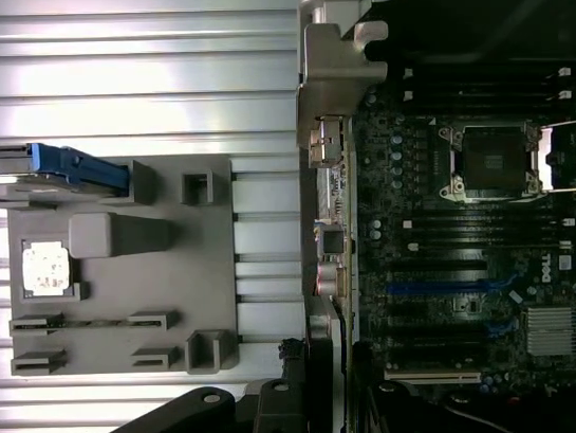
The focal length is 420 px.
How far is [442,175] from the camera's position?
15.05 inches

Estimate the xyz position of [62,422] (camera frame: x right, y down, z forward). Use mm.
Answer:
(-224, 205, 410)

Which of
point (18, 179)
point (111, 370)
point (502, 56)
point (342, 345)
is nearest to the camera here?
point (342, 345)

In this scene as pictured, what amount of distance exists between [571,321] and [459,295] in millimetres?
106

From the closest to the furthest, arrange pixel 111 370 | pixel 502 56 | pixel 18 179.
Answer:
pixel 18 179, pixel 502 56, pixel 111 370

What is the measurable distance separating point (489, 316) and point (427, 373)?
3.13 inches

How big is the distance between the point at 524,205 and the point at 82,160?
1.225 feet

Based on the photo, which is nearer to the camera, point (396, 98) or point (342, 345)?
point (342, 345)

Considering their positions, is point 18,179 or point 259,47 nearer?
point 18,179

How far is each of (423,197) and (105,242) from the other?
0.270 m

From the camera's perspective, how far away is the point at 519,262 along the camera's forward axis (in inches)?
14.88

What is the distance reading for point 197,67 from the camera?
41.5cm

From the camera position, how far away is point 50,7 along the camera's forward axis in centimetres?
42.4

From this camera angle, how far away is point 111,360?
40.2 centimetres

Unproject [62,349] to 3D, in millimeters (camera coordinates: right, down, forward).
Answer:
(-218, 129, 402)

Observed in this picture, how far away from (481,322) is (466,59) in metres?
0.243

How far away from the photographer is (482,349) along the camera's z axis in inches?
14.81

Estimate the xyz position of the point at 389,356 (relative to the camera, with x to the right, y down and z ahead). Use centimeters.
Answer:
(9.4, 13.0, 37.8)

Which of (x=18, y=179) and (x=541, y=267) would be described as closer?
(x=18, y=179)

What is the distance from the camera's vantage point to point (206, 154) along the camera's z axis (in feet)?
1.344

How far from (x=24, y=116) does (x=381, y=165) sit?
35.2cm

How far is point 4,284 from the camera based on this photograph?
1.363 ft

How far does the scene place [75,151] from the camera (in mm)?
286
